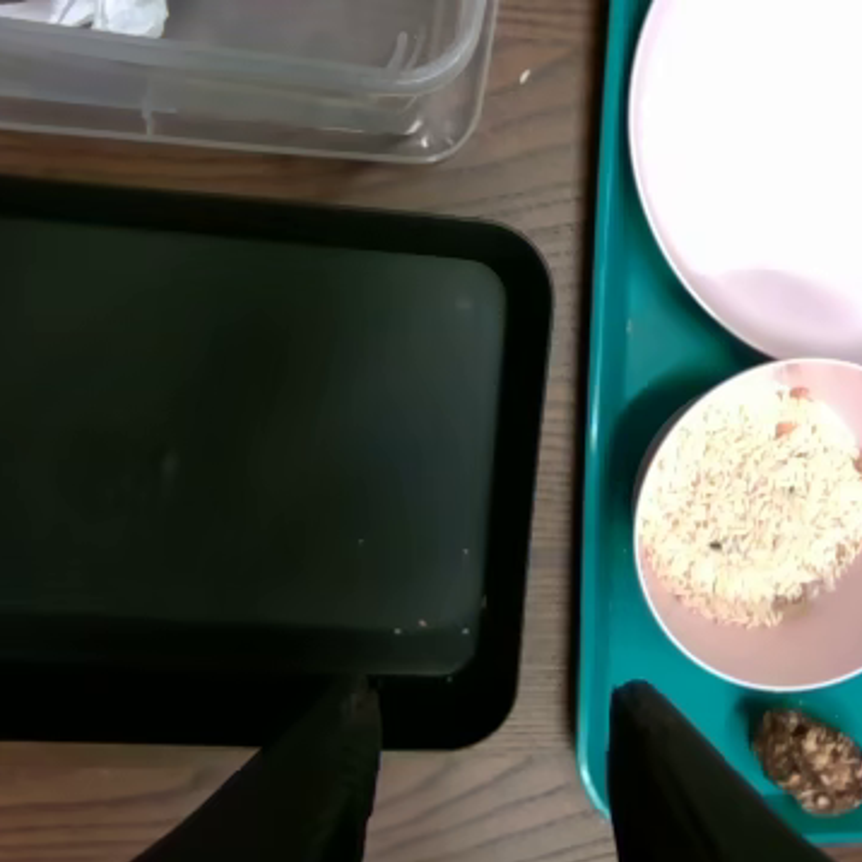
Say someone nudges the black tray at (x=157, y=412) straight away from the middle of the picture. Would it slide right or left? left
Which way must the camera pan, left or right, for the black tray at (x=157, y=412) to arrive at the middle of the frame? left
